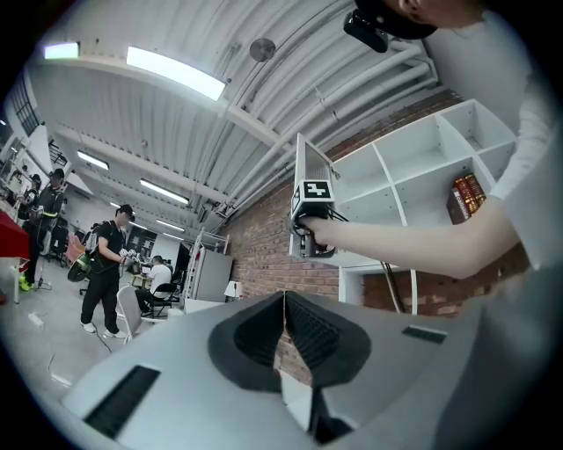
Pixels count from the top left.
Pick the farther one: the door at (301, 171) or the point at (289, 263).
the point at (289, 263)
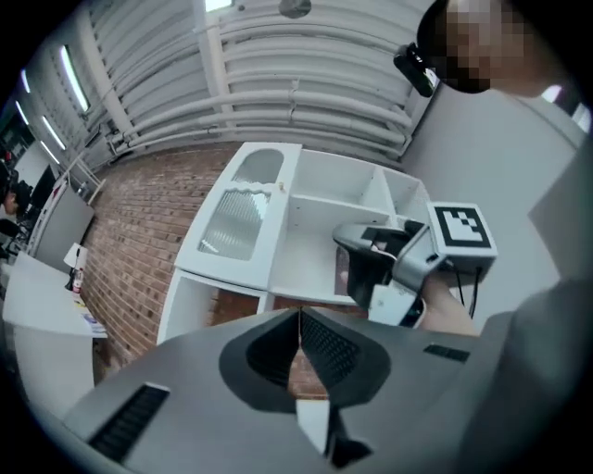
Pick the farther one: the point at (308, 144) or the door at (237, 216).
the point at (308, 144)
